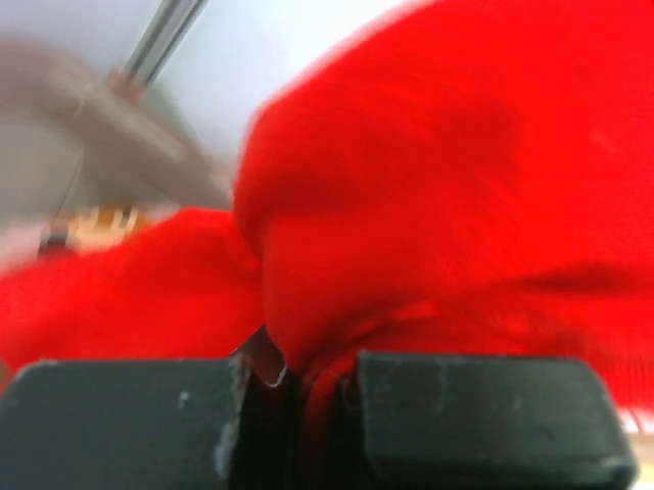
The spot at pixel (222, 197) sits 488 mm from the camera.
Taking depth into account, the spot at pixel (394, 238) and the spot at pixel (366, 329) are 22 mm apart.
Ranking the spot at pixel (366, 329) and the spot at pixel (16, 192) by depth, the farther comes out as the spot at pixel (16, 192).
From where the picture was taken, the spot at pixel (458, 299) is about 87 mm away.
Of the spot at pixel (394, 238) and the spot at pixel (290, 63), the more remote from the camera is the spot at pixel (290, 63).
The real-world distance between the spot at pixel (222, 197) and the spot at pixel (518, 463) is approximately 486 mm.
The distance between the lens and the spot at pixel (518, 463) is 29 mm.
